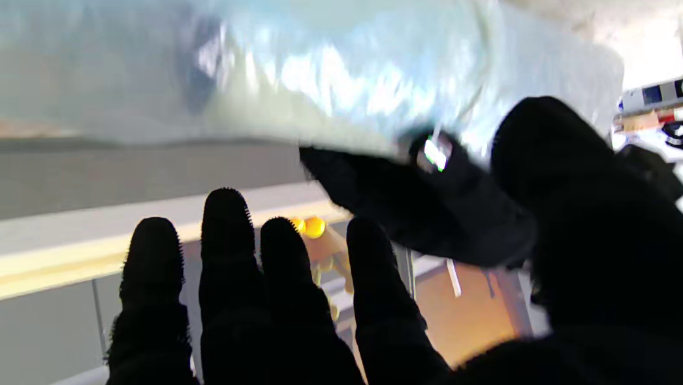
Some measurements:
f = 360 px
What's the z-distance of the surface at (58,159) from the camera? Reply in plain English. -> It's 34.6 centimetres away.
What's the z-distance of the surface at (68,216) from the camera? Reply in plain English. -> It's 34.1 centimetres away.
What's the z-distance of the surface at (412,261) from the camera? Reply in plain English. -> It's 69.3 centimetres away.
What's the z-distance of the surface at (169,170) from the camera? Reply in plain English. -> It's 42.2 centimetres away.
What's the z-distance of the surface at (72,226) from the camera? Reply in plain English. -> It's 34.1 centimetres away.
